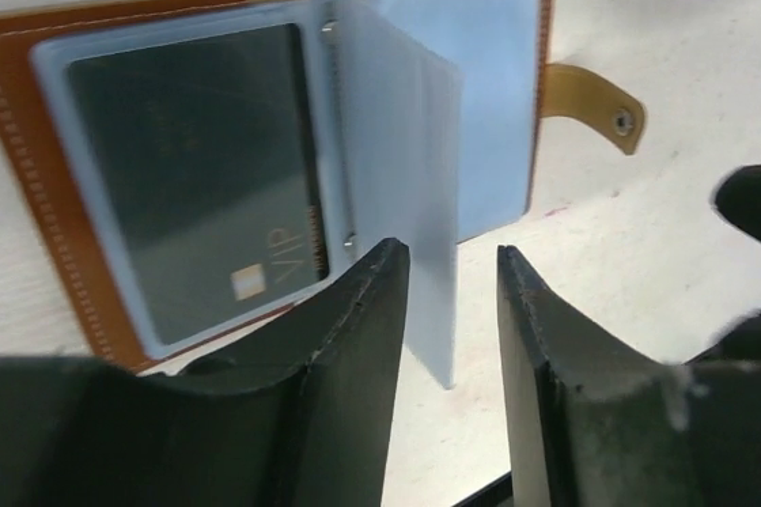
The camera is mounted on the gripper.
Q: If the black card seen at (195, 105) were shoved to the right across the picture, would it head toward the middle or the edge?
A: The middle
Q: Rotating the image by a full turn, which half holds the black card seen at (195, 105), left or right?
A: Left
